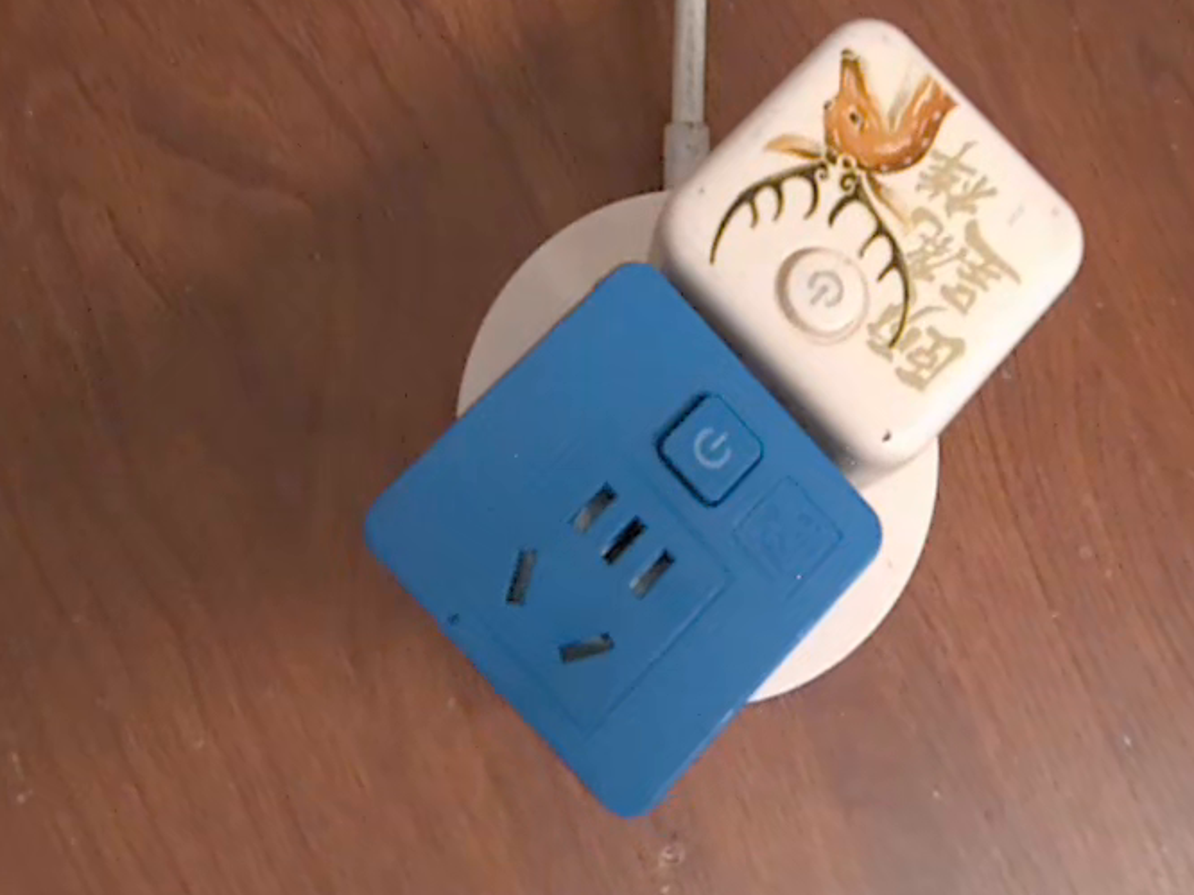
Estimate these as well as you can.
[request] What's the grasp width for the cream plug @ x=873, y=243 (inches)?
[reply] Just about 2.2 inches.
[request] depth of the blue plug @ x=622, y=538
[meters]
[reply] I'd estimate 0.186 meters.
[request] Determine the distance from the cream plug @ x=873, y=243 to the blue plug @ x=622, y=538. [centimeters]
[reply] approx 6.0 centimeters
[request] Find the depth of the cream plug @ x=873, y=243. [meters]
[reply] Somewhere near 0.196 meters.
